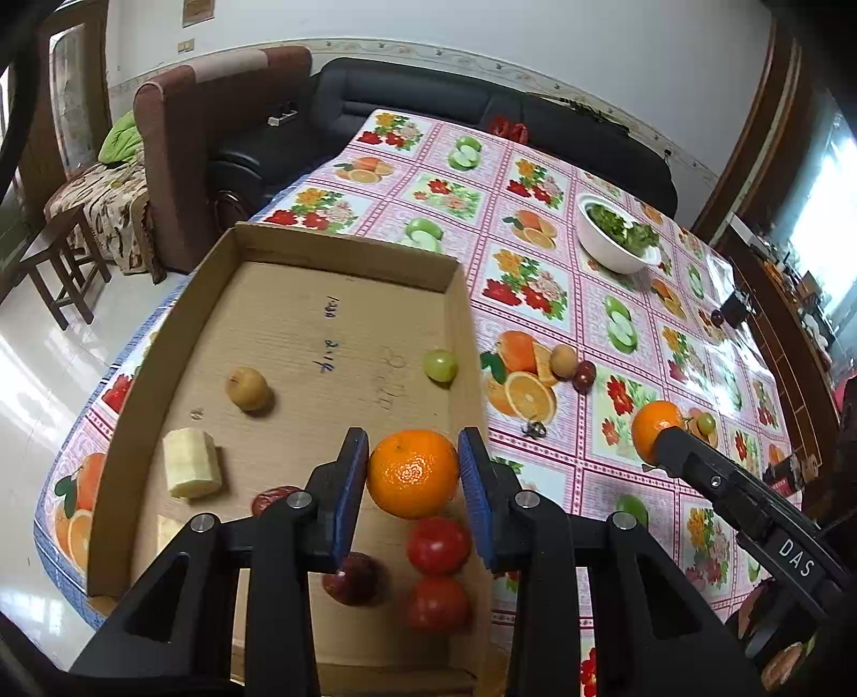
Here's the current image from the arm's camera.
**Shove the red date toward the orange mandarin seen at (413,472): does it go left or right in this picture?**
left

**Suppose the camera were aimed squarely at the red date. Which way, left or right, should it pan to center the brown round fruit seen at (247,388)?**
left

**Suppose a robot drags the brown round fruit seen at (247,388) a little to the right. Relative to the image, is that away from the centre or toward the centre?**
toward the centre

